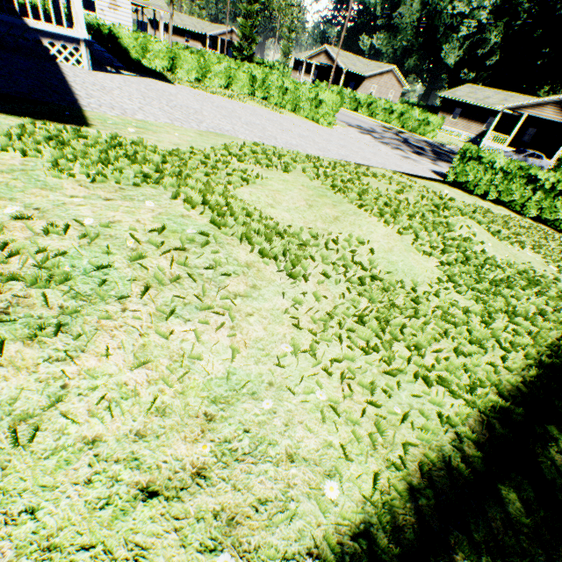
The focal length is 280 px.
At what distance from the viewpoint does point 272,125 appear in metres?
11.9

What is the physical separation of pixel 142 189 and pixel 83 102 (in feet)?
14.8

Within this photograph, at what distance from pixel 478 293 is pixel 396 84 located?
59.8 m

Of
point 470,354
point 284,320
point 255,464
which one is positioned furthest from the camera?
point 470,354

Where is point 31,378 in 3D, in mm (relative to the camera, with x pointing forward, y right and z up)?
(1512, -1344, -527)

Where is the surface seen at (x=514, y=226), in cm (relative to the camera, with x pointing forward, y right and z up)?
(1040, 863, 200)

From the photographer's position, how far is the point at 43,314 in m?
1.68

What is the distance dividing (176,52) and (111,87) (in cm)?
1751

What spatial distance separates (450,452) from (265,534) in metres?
1.33

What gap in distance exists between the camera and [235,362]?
2.02m

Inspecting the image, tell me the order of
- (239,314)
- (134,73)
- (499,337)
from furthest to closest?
1. (134,73)
2. (499,337)
3. (239,314)

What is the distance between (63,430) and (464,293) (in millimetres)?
4257

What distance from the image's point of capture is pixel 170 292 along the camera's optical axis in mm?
2074

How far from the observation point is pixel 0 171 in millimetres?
2607

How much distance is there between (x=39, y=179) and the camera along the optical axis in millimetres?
2652

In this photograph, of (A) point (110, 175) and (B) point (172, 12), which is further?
(B) point (172, 12)

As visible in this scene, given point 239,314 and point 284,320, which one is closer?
point 239,314

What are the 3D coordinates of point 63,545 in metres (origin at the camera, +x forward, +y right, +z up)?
(1.16, -0.90, -1.10)

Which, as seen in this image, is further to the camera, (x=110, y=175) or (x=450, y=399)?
(x=110, y=175)

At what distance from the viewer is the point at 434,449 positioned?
1880 mm

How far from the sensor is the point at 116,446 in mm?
1476

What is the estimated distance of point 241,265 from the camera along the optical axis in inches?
97.3

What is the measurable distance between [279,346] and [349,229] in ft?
7.13
